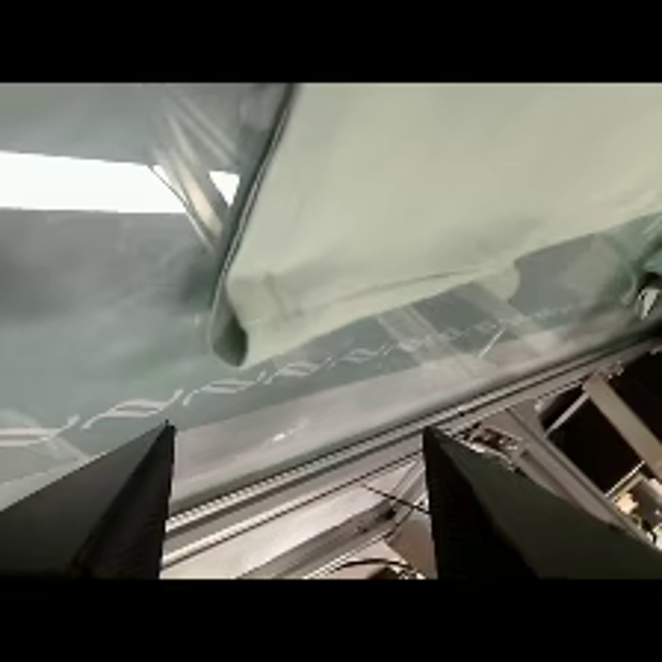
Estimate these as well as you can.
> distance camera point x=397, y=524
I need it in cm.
Its depth is about 53.8 cm.
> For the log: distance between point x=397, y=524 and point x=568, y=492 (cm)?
Estimated: 14.4 cm.
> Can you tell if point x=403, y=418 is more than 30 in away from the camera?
no
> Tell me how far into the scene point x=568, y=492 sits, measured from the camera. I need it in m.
Depth: 0.438 m.
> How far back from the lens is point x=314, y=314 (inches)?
Estimated at 9.3 in.
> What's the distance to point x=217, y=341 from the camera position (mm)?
209 mm.
